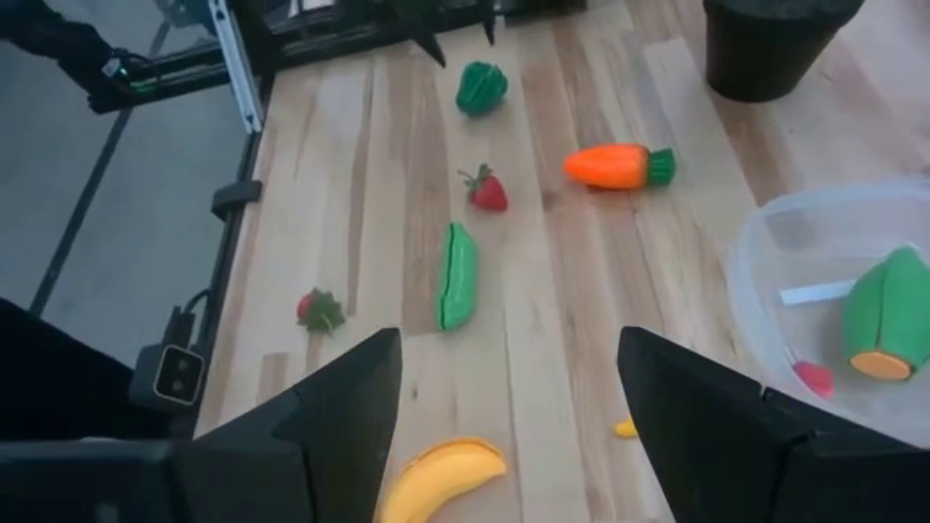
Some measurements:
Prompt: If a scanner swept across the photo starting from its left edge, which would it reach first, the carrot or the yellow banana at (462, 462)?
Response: the yellow banana

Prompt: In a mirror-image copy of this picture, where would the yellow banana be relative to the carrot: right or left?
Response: right

